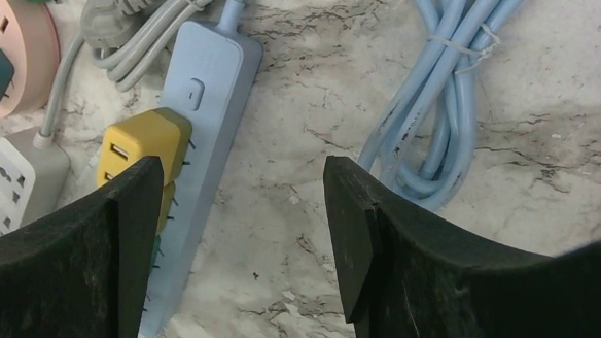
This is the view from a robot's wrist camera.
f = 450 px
Increasing the gripper's distance from the yellow plug at column 138, row 141 requires a lateral move to the right.
The horizontal direction the yellow plug at column 138, row 141 must move in the image to reach the pink round hub at column 27, row 48 is left.
Looking at the image, the yellow plug at column 138, row 141 is positioned relative to the pink round hub at column 27, row 48 in this vertical direction: down.
